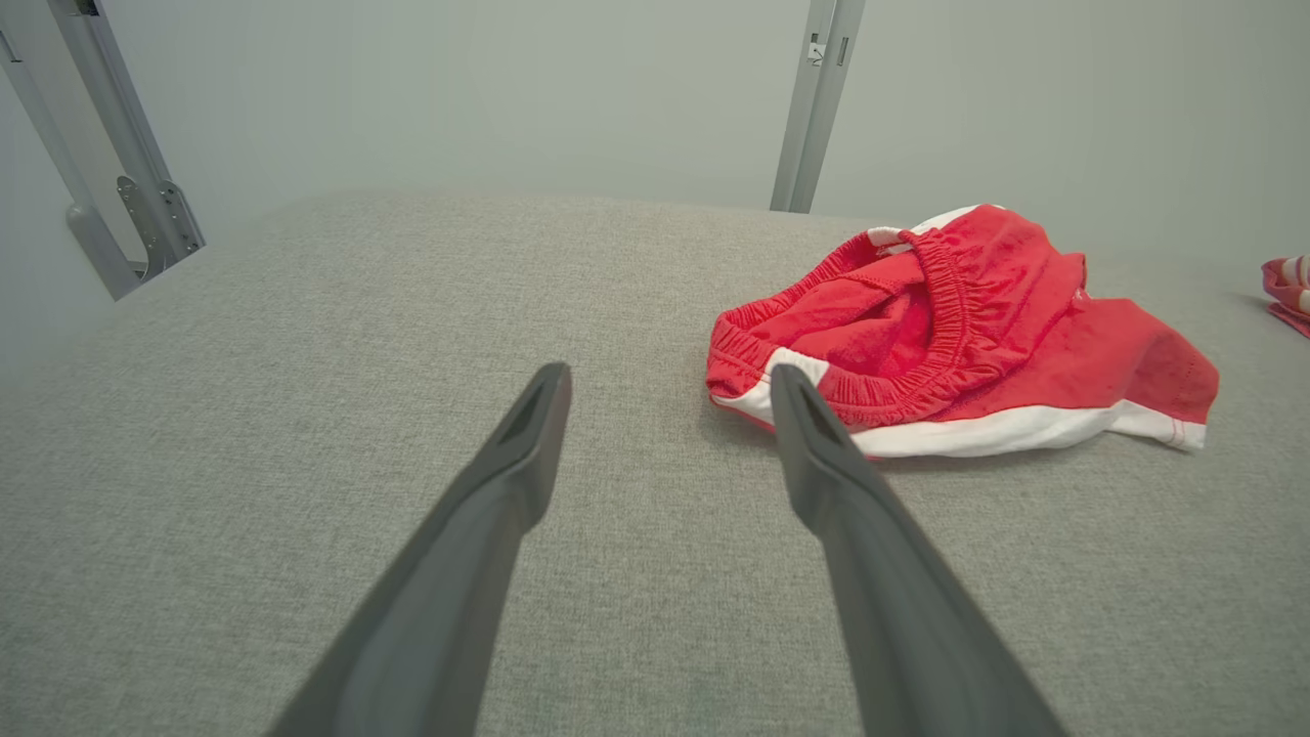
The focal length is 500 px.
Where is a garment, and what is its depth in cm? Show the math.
Pixel: (953, 341)
Edges: (711, 339), (1165, 324)
Apparent size = sqrt((1165 - 711)^2 + (339 - 324)^2) = 454 px
Actual size ≈ 22.7 cm
Distance = focal length * actual size / apparent size = 500 * 22.7 / 454 = 25.0 cm
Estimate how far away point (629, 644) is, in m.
0.169
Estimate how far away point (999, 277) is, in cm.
27.4
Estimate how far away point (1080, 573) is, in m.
0.194
